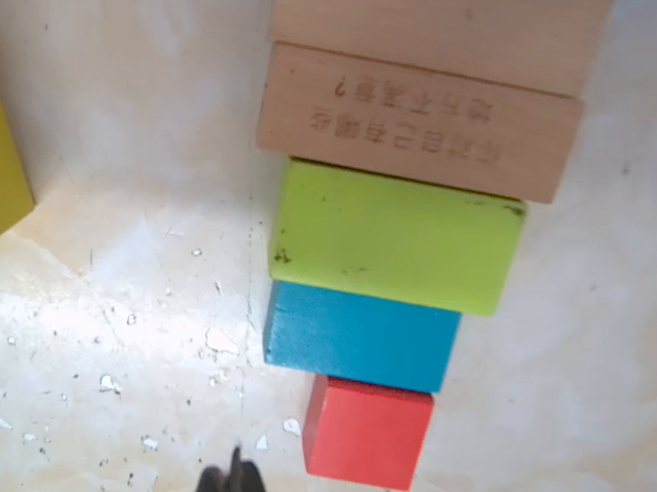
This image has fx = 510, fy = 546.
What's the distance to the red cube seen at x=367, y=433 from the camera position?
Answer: 0.153 metres.
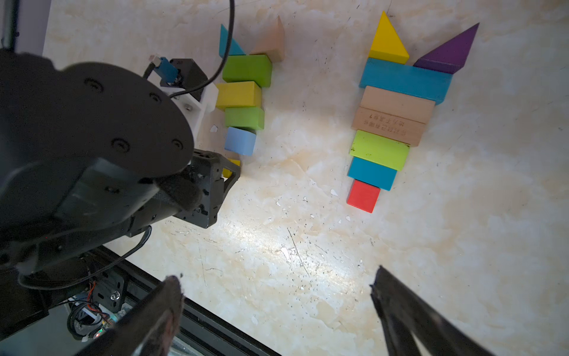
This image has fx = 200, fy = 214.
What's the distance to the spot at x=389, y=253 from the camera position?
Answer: 0.248 metres.
